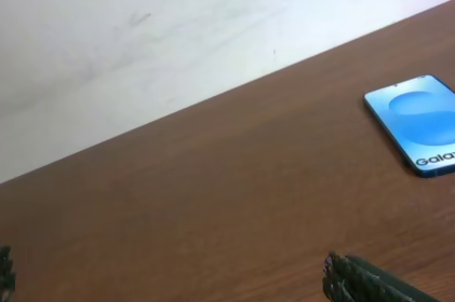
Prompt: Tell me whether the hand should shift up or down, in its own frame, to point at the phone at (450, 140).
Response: Move down.

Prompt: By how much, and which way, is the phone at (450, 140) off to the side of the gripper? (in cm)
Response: Should be 24.5cm right.

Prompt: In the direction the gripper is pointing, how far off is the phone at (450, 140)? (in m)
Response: I'd say 0.211m.

